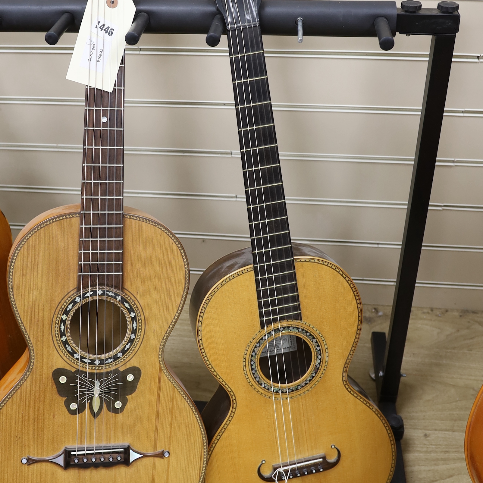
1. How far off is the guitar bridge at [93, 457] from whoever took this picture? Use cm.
101.6 cm
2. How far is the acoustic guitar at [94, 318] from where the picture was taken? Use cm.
104.2 cm
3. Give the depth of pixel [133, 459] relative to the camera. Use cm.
102.3 cm
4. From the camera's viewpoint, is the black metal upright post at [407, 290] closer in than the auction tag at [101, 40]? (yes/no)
No
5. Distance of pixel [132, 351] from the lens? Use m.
1.010 m
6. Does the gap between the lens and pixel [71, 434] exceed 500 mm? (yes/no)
Yes
